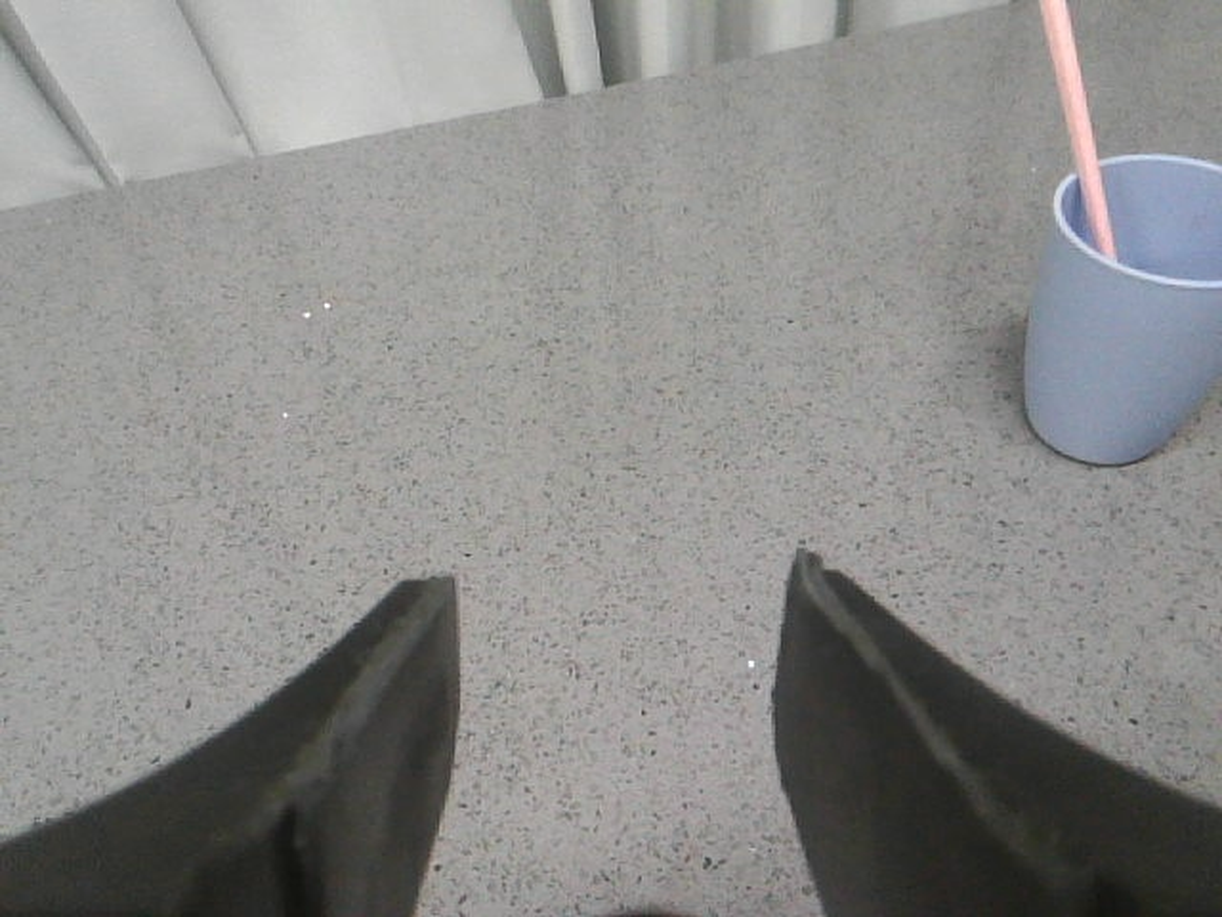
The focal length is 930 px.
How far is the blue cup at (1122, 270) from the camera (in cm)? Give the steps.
Real size ≈ 11.9 cm
Edges: (1122, 157), (1122, 463)
Apparent size = 463 − 157 = 306 px
Distance = focal length × real size ÷ apparent size = 930 × 11.9 ÷ 306 = 36.2 cm
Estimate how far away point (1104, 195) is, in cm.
35.8
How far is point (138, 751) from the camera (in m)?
0.338
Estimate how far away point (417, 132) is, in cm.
62.5
